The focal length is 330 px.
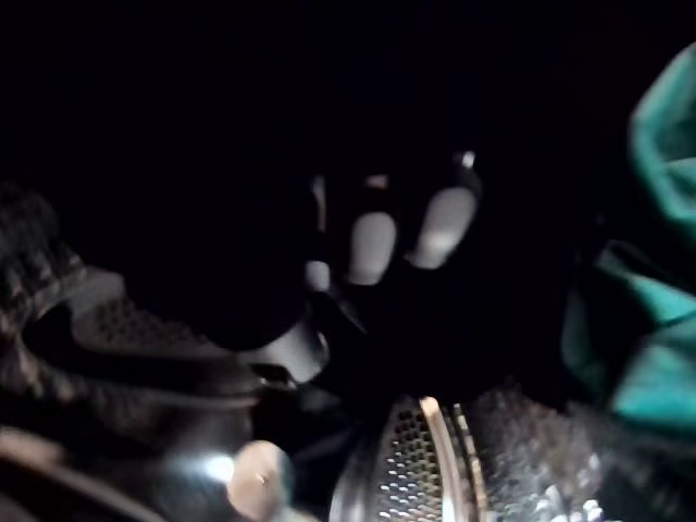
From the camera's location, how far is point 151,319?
0.309 ft

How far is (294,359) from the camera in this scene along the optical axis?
8.0 cm

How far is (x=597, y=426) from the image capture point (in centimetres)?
5.9

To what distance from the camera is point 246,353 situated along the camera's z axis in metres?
0.079

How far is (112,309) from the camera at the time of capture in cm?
9.4

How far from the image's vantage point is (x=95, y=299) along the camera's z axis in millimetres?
93

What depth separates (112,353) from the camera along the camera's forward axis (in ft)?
0.321

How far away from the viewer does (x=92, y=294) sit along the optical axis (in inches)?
3.66
